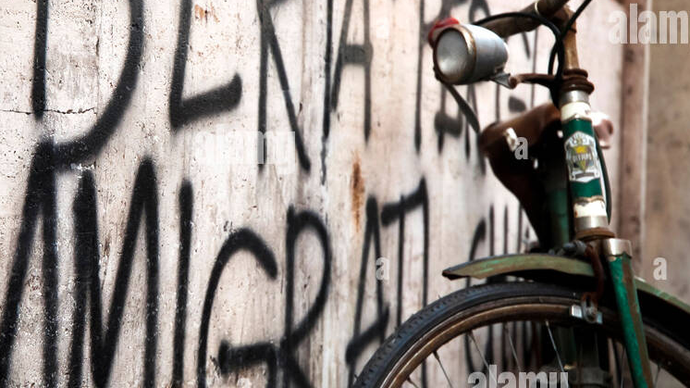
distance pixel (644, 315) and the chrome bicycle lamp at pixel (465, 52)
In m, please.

0.37

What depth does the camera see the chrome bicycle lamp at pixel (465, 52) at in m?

1.35

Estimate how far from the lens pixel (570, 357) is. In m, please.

1.46

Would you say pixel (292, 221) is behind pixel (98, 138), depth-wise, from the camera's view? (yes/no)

Yes

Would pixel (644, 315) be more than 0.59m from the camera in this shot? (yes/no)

Yes

